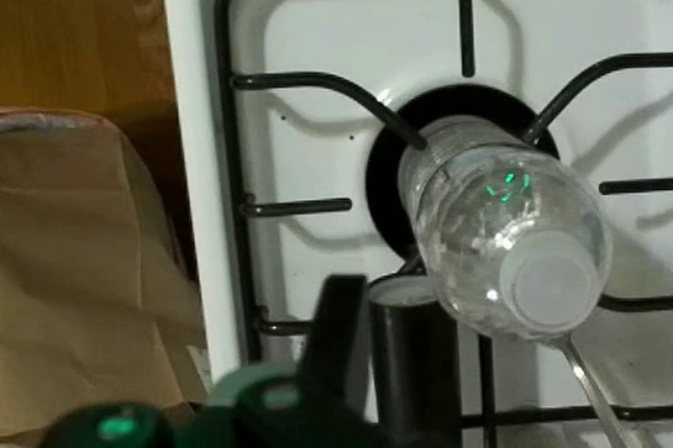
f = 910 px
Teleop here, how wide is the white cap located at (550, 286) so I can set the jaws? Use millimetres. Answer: 29mm
